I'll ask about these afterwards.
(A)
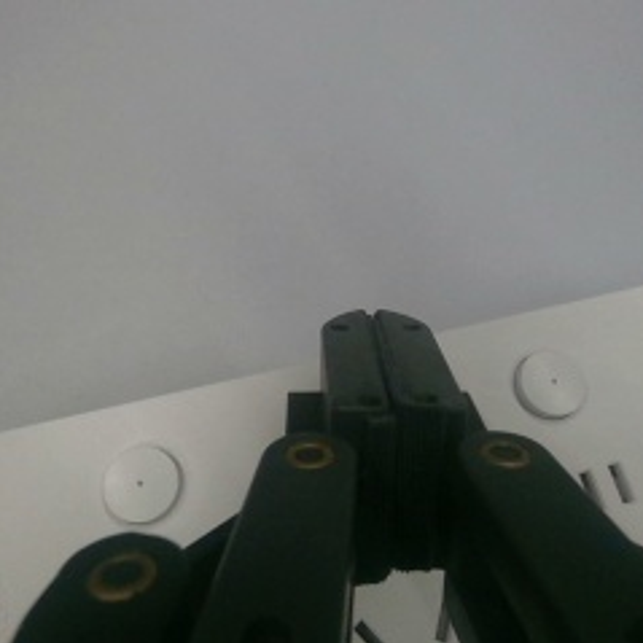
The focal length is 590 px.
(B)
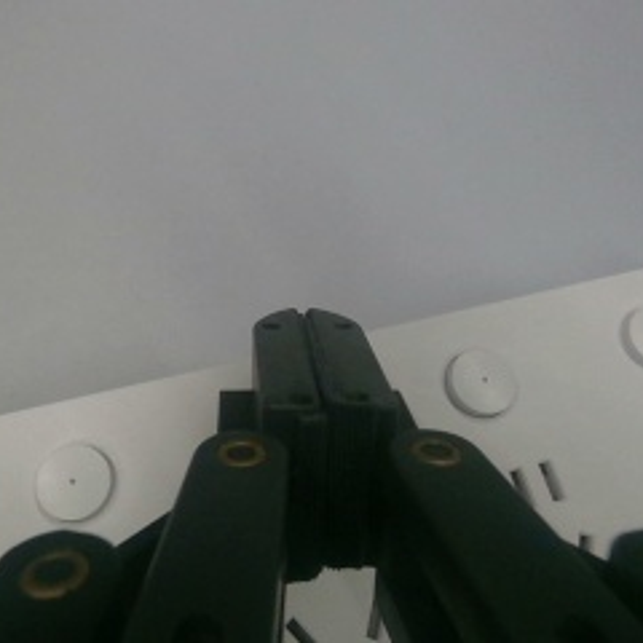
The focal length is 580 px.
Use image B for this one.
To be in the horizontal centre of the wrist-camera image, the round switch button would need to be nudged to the left.
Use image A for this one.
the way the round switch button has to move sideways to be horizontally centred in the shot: left.
